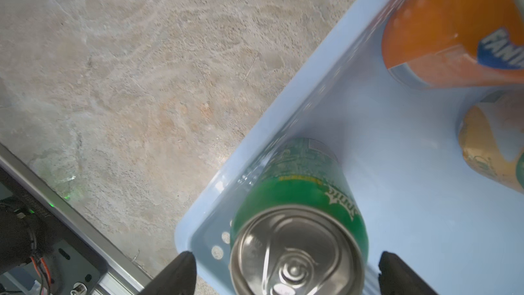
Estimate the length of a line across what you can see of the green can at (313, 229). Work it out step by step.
True size ~ 5.7 cm
Endpoints: (231, 229), (365, 229)
Size in the image = 365 - 231 = 134 px
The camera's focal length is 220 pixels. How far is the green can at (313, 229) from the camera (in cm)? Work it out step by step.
Depth = focal length * true size / size in the image = 220 * 5.7 / 134 = 9.4 cm
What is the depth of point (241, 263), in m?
0.094
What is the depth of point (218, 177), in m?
0.121
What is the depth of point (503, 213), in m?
0.183
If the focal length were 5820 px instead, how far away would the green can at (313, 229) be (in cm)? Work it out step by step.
Depth = focal length * true size / size in the image = 5820 * 5.7 / 134 = 247.6 cm
